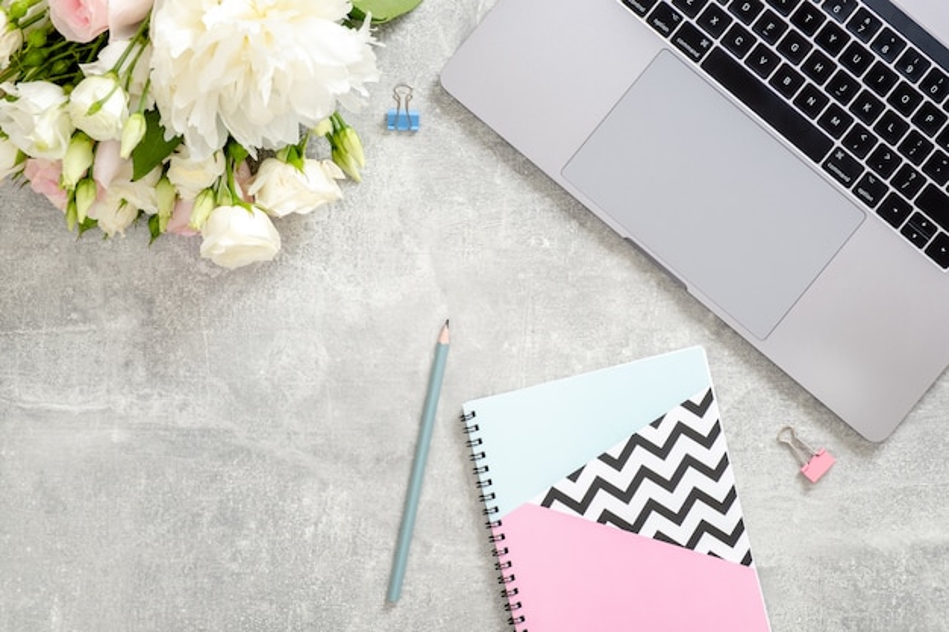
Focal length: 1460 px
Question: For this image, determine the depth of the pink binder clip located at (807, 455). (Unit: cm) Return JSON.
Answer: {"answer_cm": 90.5}

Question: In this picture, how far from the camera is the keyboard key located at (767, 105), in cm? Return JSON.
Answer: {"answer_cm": 86.3}

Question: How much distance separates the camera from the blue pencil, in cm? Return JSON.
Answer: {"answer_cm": 89.8}

